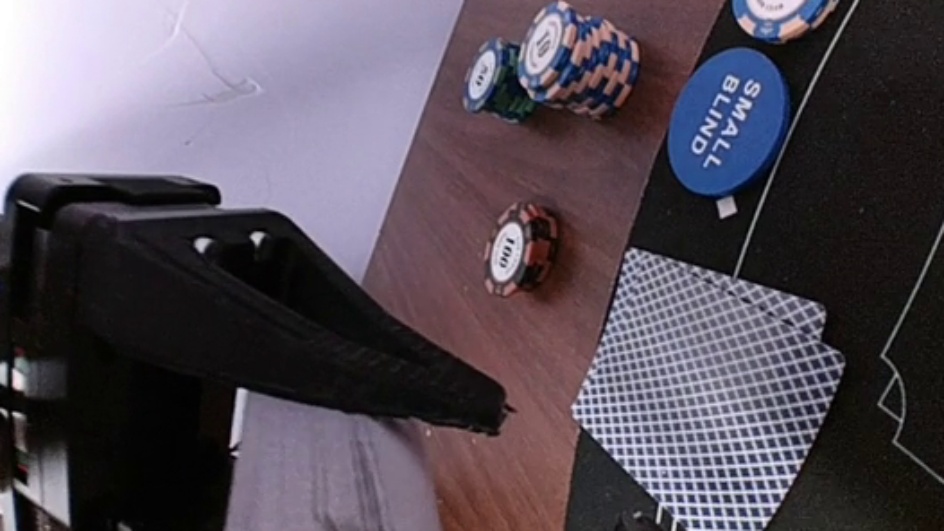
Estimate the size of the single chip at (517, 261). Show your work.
Real size ≈ 4.0 cm
Edge pixels: (507, 294), (537, 205)
Size in the image = √((537 - 507)² + (294 - 205)²) = 94 px
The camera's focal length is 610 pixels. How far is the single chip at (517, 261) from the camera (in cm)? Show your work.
Distance from the camera = focal length × real size / size in the image = 610 × 4.0 / 94 = 26.0 cm
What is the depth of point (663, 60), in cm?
21.5
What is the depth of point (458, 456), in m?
0.28
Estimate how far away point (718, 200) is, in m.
0.17
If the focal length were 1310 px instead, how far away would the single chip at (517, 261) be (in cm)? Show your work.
Distance from the camera = focal length × real size / size in the image = 1310 × 4.0 / 94 = 55.7 cm
